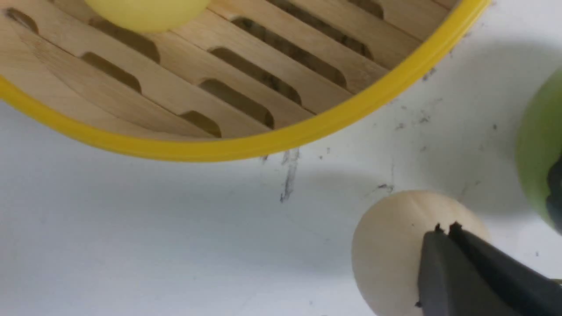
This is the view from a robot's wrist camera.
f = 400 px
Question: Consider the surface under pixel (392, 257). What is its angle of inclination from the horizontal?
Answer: approximately 36°

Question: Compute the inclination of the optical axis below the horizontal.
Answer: approximately 79°

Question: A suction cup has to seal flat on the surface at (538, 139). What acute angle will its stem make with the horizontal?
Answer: approximately 8°

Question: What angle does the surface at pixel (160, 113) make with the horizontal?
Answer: approximately 4°

